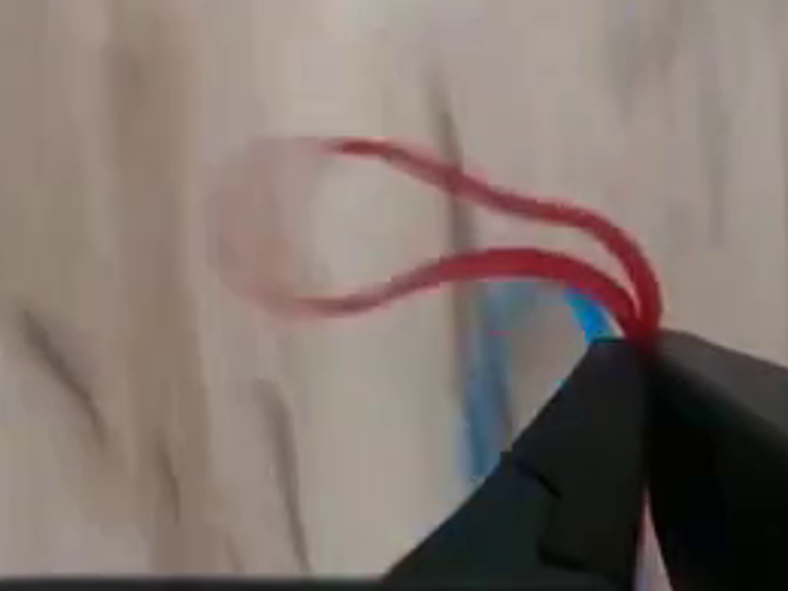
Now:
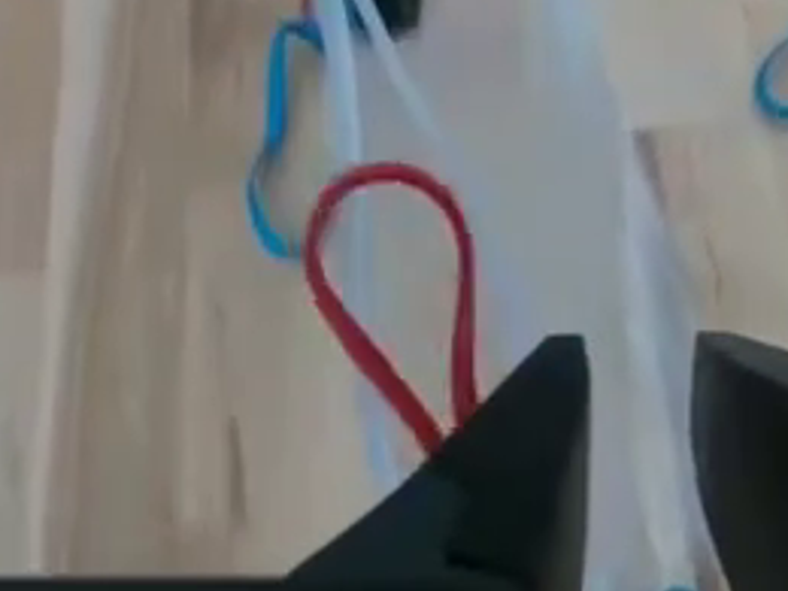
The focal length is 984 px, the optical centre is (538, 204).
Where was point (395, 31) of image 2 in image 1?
moved
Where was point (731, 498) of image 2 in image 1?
on the gripper
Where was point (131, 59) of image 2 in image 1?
out of view
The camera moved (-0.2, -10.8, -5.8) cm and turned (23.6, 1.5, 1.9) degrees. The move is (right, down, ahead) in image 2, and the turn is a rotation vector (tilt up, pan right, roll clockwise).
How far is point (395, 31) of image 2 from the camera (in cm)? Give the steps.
Match in image 1: it moved, so can't triangulate
Depth: about 12.4 cm
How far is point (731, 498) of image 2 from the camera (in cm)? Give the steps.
Match in image 1: it moves with the camera, so can't triangulate
Depth: about 9.1 cm
